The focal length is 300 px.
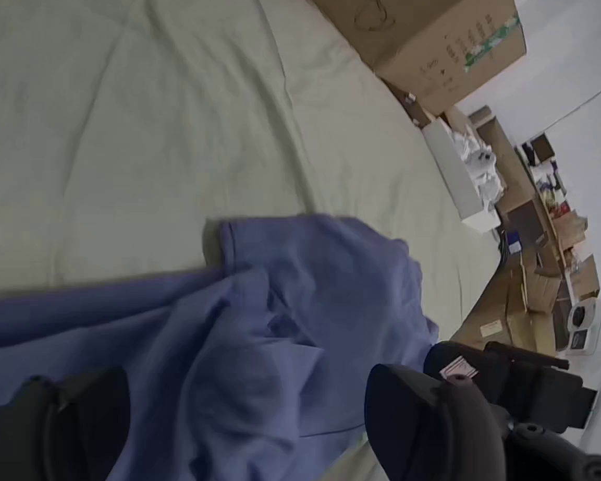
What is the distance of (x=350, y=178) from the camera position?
35.2cm

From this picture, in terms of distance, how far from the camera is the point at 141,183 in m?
0.174

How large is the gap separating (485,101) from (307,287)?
9.372ft

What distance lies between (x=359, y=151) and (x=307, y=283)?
10.08 inches

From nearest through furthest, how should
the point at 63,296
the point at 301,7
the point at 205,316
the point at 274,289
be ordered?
the point at 63,296 < the point at 205,316 < the point at 274,289 < the point at 301,7

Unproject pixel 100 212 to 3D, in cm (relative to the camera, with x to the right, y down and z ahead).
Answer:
(-11.9, -1.7, 14.9)

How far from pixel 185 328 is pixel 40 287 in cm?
8.4

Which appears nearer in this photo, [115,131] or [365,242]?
[115,131]

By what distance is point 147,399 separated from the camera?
0.407 ft

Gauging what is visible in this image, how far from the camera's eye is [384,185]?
40.9cm

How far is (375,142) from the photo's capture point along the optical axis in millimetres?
458

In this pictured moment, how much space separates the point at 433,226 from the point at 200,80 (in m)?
0.426

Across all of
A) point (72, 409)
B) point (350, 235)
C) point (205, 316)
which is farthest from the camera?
point (350, 235)

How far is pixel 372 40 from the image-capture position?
0.696m

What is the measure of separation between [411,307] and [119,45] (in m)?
0.365

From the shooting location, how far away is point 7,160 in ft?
0.374

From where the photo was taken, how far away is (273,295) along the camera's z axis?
195 millimetres

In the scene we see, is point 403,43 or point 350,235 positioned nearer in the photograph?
point 350,235

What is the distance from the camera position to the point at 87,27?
0.605ft

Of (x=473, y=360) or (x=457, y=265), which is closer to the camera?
(x=473, y=360)

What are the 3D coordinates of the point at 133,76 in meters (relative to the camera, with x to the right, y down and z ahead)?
(-0.138, -0.144, 0.201)

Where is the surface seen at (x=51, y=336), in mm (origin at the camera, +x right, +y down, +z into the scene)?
(-117, 47, 102)

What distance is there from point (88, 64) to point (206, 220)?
0.175 m
